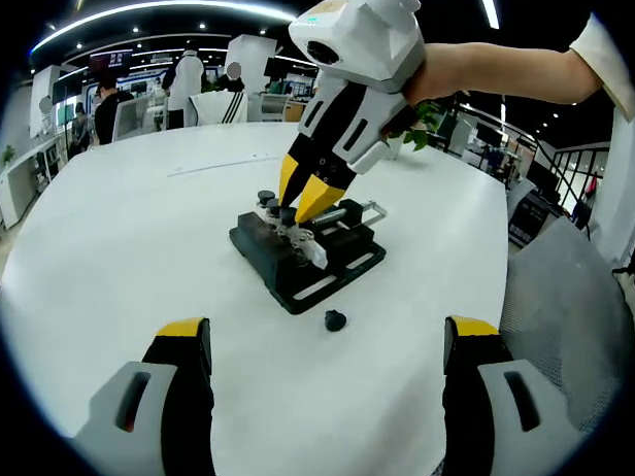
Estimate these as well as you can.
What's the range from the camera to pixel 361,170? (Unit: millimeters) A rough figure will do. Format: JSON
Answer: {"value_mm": 150}
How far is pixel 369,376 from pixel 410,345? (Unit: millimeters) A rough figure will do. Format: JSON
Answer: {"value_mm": 54}
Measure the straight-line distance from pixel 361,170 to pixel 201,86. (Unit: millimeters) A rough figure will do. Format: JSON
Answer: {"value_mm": 2219}
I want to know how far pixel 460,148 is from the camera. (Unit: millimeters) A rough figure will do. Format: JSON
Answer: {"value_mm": 4209}
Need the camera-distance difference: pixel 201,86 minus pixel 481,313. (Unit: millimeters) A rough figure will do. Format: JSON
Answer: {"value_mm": 1263}
